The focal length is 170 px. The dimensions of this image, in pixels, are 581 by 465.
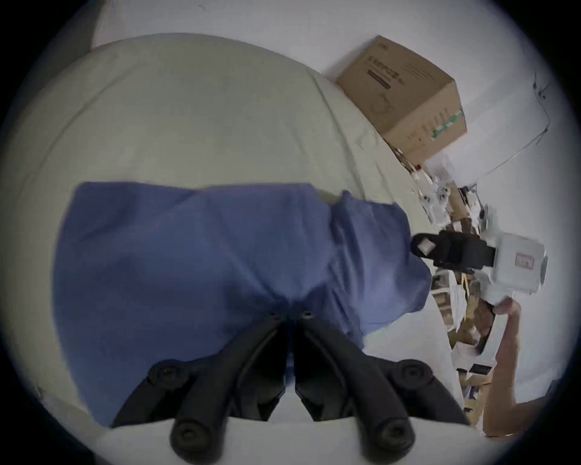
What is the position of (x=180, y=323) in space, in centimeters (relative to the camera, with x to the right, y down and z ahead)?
(-6.9, 5.7, 8.5)

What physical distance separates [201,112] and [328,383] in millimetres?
273

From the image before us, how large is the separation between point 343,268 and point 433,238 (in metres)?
0.146

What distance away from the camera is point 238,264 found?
0.373 ft

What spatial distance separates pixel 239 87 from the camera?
0.739 ft

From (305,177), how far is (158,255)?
17.5 centimetres

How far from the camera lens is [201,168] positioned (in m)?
0.137

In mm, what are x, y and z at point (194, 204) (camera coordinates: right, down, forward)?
(-72, -22, 114)

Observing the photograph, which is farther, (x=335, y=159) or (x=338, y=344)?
(x=335, y=159)

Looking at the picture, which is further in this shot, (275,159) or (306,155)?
(306,155)

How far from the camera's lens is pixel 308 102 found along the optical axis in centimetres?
33.5

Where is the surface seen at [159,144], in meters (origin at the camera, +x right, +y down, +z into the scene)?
(-0.127, -0.086, 0.121)

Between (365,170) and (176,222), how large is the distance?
341 millimetres

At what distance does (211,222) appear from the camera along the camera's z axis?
4.45 inches

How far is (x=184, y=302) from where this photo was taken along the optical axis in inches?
3.59

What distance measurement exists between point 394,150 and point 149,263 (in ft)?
3.007

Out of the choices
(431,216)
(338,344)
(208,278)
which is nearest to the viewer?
(338,344)

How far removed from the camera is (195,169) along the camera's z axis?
0.436 ft

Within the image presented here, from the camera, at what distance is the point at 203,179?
0.134 m

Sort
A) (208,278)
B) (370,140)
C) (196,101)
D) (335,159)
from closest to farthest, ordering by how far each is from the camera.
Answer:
(208,278) < (196,101) < (335,159) < (370,140)

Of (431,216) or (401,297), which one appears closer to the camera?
(401,297)

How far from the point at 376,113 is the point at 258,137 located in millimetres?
808

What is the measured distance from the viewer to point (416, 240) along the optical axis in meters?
0.202
